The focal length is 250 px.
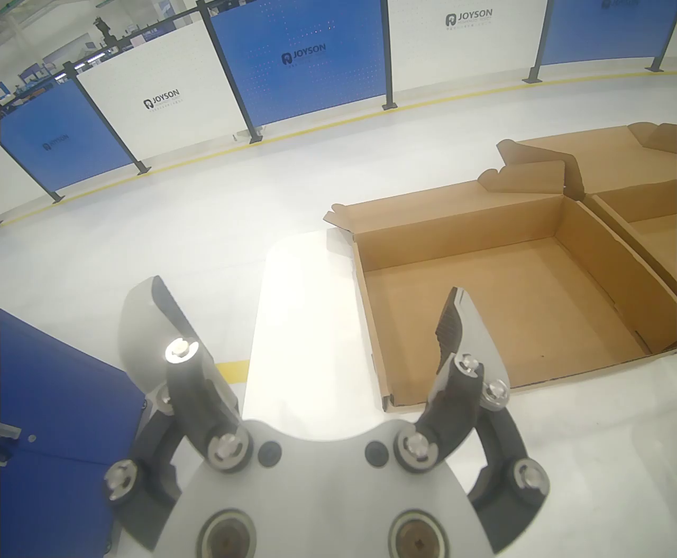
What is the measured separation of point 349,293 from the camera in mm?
397

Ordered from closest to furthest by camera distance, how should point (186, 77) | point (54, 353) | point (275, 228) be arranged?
point (54, 353)
point (275, 228)
point (186, 77)

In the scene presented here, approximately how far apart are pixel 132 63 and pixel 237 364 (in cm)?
305.2

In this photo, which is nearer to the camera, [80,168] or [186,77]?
[186,77]

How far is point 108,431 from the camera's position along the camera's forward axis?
2.951 feet

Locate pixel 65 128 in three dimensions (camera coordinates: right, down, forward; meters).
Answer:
(-3.007, -1.732, 2.622)

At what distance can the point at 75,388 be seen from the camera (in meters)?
0.812

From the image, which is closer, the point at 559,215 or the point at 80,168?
the point at 559,215

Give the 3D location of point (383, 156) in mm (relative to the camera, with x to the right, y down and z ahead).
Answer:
(461, -1002, 2045)

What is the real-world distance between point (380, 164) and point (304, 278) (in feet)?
6.049

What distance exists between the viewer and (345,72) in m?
2.352

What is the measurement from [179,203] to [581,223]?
2.694 meters

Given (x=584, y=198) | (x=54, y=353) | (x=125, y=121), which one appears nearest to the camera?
(x=584, y=198)

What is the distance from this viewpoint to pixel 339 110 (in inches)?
105.95

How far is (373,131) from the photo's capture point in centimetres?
236.4

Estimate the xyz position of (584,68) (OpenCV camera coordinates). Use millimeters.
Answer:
(2726, -2232, 2315)

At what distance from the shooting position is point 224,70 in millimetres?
2336

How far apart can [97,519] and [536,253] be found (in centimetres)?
150.1

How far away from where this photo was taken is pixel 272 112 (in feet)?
8.724

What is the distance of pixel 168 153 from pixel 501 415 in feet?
12.908

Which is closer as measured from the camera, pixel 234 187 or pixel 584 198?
pixel 584 198

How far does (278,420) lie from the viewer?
0.962 feet

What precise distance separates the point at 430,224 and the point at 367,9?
2688 millimetres
